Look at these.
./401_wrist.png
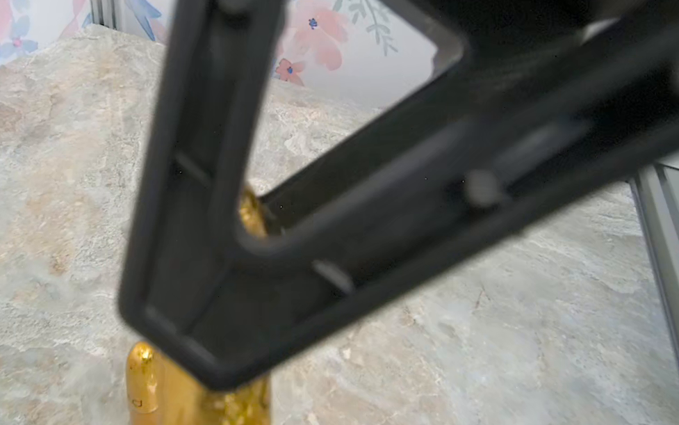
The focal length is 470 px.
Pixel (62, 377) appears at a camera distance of 26.2cm.
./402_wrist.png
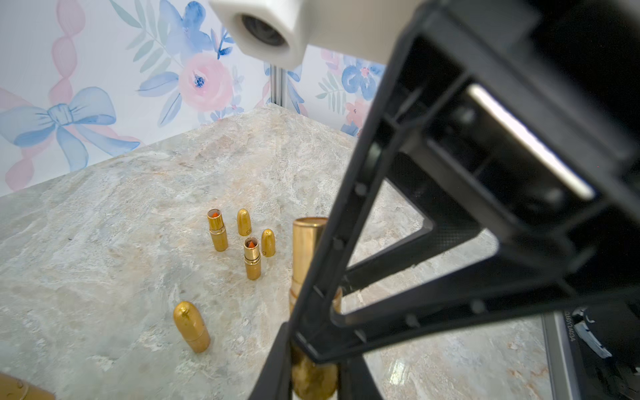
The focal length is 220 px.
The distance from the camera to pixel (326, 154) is 52.0cm.
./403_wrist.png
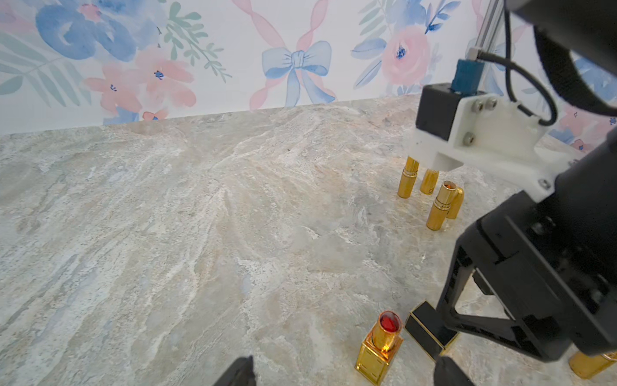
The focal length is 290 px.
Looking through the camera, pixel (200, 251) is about 31.2cm away.
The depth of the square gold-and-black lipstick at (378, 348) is 19.5cm.
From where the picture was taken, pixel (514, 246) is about 11.8cm away.
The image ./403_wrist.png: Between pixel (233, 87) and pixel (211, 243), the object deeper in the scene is pixel (233, 87).
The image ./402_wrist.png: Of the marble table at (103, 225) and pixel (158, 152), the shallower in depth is the marble table at (103, 225).
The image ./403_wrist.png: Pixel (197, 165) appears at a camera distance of 42.8cm.
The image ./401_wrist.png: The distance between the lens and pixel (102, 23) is 65.1cm.
